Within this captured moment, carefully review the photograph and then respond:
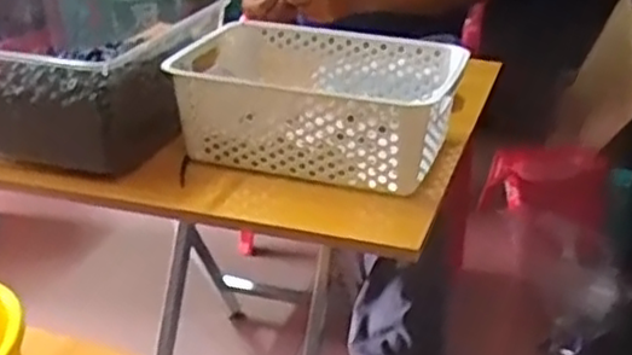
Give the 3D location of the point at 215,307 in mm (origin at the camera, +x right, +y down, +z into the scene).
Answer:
(-179, 233, 1467)

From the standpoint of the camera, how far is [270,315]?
1.480 m

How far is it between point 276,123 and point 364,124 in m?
0.098

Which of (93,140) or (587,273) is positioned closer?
(93,140)

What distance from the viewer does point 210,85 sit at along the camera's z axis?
0.872 meters

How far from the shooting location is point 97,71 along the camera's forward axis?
2.702 ft

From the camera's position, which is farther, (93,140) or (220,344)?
(220,344)

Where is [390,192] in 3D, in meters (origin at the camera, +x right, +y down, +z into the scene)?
(0.081, 0.016, 0.870)

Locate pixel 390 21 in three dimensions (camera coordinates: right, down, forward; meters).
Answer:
(0.132, -0.273, 1.424)

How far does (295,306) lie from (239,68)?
584 millimetres

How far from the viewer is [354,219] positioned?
35.52 inches

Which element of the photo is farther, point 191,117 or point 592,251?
point 592,251

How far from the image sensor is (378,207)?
2.929ft

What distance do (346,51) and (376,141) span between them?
21.9cm

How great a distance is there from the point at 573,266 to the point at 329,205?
66.9 centimetres

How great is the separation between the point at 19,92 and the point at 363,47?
39.5 centimetres

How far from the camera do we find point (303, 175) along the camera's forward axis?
2.919 ft

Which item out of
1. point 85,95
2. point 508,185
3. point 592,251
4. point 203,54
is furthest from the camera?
point 508,185

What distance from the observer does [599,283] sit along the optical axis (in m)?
1.405

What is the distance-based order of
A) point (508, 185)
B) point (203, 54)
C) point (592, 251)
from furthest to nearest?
1. point (508, 185)
2. point (592, 251)
3. point (203, 54)

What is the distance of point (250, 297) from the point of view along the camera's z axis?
1.468 m

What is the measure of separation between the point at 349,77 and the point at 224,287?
567 millimetres

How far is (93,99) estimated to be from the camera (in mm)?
827
